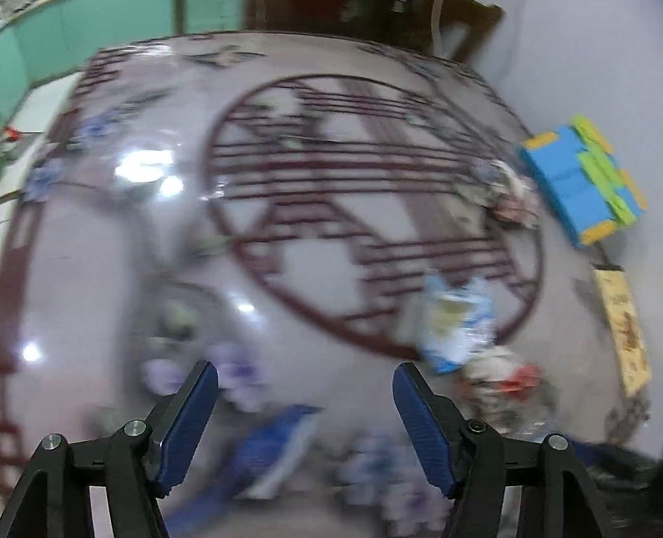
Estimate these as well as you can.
Question: What's nearer the camera in this picture, the blue-and-white wrapper at 457,328 or the crumpled red-and-white wrapper at 508,384? Reply in plain English.
Answer: Measured from the camera, the closer of the blue-and-white wrapper at 457,328 and the crumpled red-and-white wrapper at 508,384 is the crumpled red-and-white wrapper.

Question: Camera-to-pixel 163,309 range? Reply in plain English.
Answer: By my estimate, pixel 163,309 is 20.2 centimeters from the camera.

Question: Estimate depth: pixel 368,182. Reply in plain English.
Answer: Pixel 368,182 has a depth from the camera of 31.0 centimeters.

Question: How far does pixel 217,39 lie from the point of view of this shot? Reply in plain English.
Answer: The camera sees pixel 217,39 at a depth of 42.3 centimeters.

Question: How far is it from the blue-and-white wrapper at 457,328 over to pixel 217,39? Reply in plain English.
Answer: A straight line from the blue-and-white wrapper at 457,328 to pixel 217,39 would be 59.1 centimeters long.

Question: i need the depth for the glossy patterned table at 148,233
Reply in plain English.
Answer: By my estimate, the glossy patterned table at 148,233 is 22.6 centimeters from the camera.

Question: So how far away from us is pixel 383,260 in this picture? Reply in plain English.
Answer: Pixel 383,260 sits 26.9 centimeters from the camera.

